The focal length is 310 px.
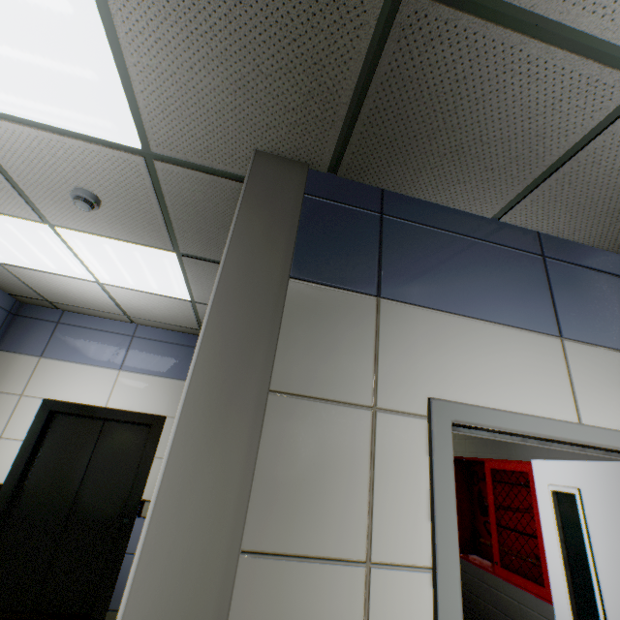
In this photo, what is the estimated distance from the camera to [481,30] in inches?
41.7

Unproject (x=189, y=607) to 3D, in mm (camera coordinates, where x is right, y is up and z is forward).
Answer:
(-341, -841, 875)

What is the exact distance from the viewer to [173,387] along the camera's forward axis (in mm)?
4328

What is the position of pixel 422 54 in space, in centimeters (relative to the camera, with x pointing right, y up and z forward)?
(42, 94, 114)

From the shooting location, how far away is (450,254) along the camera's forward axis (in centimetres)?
165

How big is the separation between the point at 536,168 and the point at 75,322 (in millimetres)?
5338

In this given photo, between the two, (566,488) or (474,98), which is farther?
(566,488)

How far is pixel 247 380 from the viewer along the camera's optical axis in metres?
1.15

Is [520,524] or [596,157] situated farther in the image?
[520,524]

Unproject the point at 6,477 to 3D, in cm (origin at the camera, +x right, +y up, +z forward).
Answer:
(-351, -193, 359)

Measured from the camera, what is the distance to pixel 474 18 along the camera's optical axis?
104 centimetres

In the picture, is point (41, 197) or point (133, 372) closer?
point (41, 197)

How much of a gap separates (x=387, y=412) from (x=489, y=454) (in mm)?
3411

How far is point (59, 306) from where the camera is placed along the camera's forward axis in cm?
426

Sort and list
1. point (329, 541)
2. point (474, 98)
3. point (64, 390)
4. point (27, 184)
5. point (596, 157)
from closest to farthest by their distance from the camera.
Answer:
point (329, 541), point (474, 98), point (596, 157), point (27, 184), point (64, 390)

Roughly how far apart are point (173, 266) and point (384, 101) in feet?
7.34

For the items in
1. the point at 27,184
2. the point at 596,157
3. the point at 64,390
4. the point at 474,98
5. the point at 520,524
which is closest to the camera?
the point at 474,98

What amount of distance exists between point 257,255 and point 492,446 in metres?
3.90

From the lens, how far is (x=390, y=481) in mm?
1146

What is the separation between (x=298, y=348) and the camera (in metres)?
1.27

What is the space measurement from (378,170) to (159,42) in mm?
1081

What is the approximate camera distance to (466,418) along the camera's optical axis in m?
1.27

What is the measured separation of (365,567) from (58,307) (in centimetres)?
500
